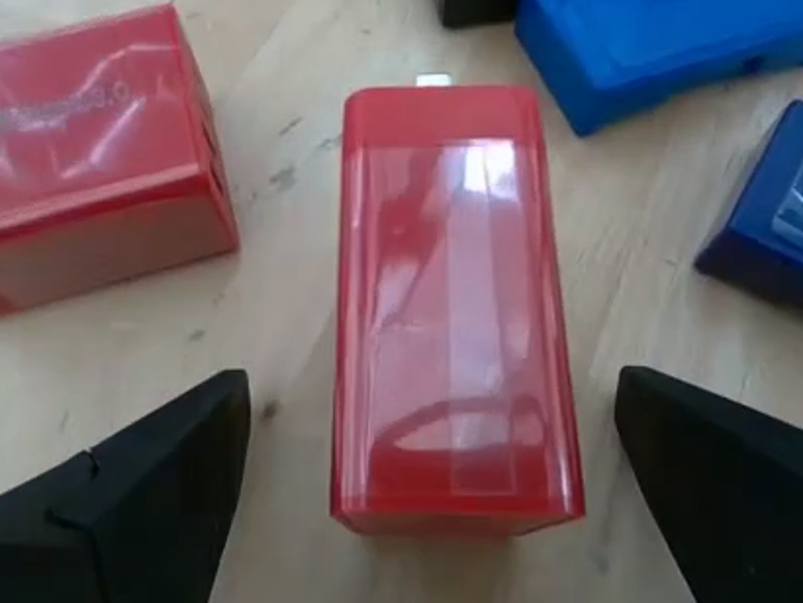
If a gradient fades the image to black at its bottom edge, which of the light blue block seen at (688, 18) or the red block seen at (455, 302) would be dimmed more?

the red block

Suppose the light blue block seen at (688, 18) gets bumped leftward in the photo. Does that move it toward the centre?

yes

To slide the light blue block seen at (688, 18) away from the red block seen at (455, 302), which way should I push it, right or left, from the camera's view?

right

